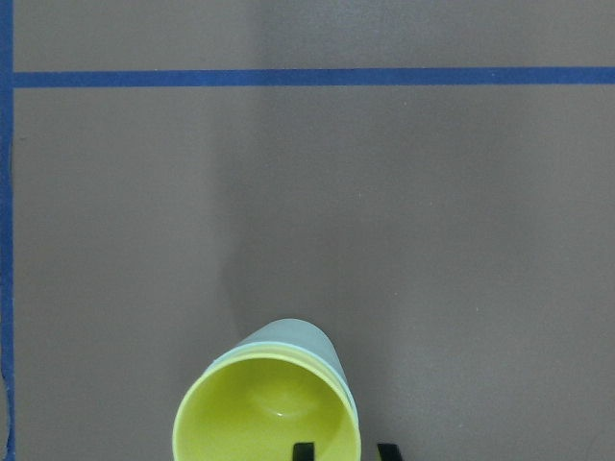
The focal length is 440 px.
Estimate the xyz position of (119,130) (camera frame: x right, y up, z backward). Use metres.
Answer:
(-0.121, 0.064, -0.286)

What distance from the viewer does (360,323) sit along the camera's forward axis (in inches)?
10.99

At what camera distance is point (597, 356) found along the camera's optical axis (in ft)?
0.88

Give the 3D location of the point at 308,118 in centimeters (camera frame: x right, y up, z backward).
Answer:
(0.1, 6.9, -27.6)

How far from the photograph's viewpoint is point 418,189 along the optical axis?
27.2 cm

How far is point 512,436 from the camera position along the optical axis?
275mm

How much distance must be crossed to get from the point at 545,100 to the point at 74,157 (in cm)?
29.6

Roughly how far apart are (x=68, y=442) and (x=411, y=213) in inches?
10.83

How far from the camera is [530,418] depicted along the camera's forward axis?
0.27m

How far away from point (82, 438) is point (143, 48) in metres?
0.26

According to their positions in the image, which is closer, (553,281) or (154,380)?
(553,281)

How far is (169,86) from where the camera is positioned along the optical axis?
282mm

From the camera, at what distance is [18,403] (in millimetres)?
301

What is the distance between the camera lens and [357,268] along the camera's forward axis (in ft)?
0.91

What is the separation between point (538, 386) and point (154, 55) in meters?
0.32

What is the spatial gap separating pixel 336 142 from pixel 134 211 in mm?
138

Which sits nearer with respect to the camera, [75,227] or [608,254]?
[608,254]

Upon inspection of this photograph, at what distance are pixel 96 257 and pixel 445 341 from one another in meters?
0.23

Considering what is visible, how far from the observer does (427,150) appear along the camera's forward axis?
0.888ft

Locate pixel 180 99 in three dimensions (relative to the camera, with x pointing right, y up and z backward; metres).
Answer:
(-0.081, 0.082, -0.281)
